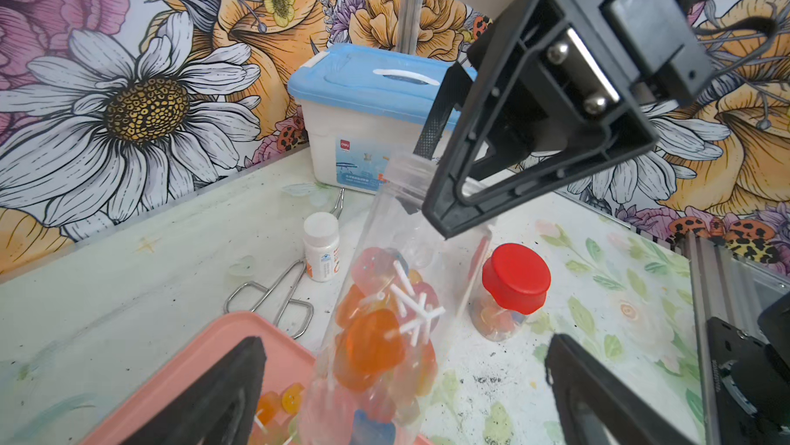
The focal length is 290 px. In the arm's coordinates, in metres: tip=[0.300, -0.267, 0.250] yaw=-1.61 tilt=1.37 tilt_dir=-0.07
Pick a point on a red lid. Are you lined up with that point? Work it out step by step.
Red lid: at (517, 279)
Where the gripper would land, going straight down: (398, 390)
Error right in the image ~ 0.139 m
Error up in the image ~ 0.146 m
Image right, in the arm's axes = (cos(yaw), sin(yaw)) = (cos(-1.61), sin(-1.61)) = (-0.039, -0.999)
Image up, in the arm's axes = (-sin(yaw), cos(yaw)) = (0.999, -0.039)
Move = error right * image right + error up * image up = 0.139 * (-0.039, -0.999) + 0.146 * (0.999, -0.039) = (0.140, -0.145) m
Goal = tip + move = (0.300, -0.267) + (0.140, -0.145) = (0.440, -0.412) m
Length of the move = sqrt(0.140**2 + (-0.145)**2) = 0.202 m
Lined up (within 0.02 m)? 0.202 >= 0.02, so no
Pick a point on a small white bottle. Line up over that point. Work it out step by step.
Small white bottle: at (321, 244)
Where the gripper would land, going straight down: (398, 390)
Error right in the image ~ -0.081 m
Error up in the image ~ 0.199 m
Image right, in the arm's axes = (cos(yaw), sin(yaw)) = (cos(-1.61), sin(-1.61)) = (-0.039, -0.999)
Image up, in the arm's axes = (-sin(yaw), cos(yaw)) = (0.999, -0.039)
Move = error right * image right + error up * image up = -0.081 * (-0.039, -0.999) + 0.199 * (0.999, -0.039) = (0.202, 0.073) m
Goal = tip + move = (0.300, -0.267) + (0.202, 0.073) = (0.502, -0.194) m
Length of the move = sqrt(0.202**2 + 0.073**2) = 0.215 m
Lined up before the move (within 0.02 m)? 0.215 >= 0.02, so no
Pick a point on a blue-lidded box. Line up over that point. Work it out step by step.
Blue-lidded box: at (363, 83)
Where the gripper would land, going straight down: (398, 390)
Error right in the image ~ -0.061 m
Error up in the image ~ 0.416 m
Image right, in the arm's axes = (cos(yaw), sin(yaw)) = (cos(-1.61), sin(-1.61)) = (-0.039, -0.999)
Image up, in the arm's axes = (-sin(yaw), cos(yaw)) = (0.999, -0.039)
Move = error right * image right + error up * image up = -0.061 * (-0.039, -0.999) + 0.416 * (0.999, -0.039) = (0.418, 0.045) m
Goal = tip + move = (0.300, -0.267) + (0.418, 0.045) = (0.718, -0.222) m
Length of the move = sqrt(0.418**2 + 0.045**2) = 0.420 m
Lined up before the move (within 0.02 m)? 0.420 >= 0.02, so no
